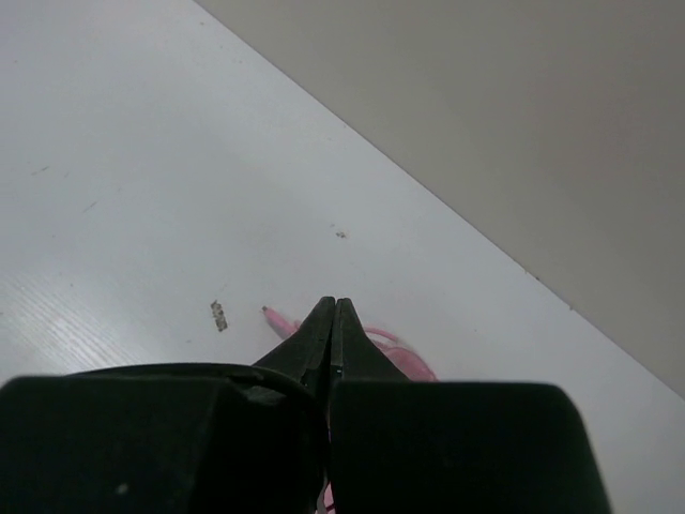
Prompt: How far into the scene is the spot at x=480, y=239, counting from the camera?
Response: I'd say 556 mm.

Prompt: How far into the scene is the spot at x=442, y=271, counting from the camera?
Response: I'd say 515 mm.

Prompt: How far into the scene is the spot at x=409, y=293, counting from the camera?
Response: I'd say 487 mm.

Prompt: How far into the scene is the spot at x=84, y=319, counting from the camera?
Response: I'd say 375 mm.

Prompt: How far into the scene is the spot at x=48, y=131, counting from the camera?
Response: I'd say 447 mm.

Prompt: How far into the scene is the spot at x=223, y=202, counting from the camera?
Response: I'd say 470 mm.

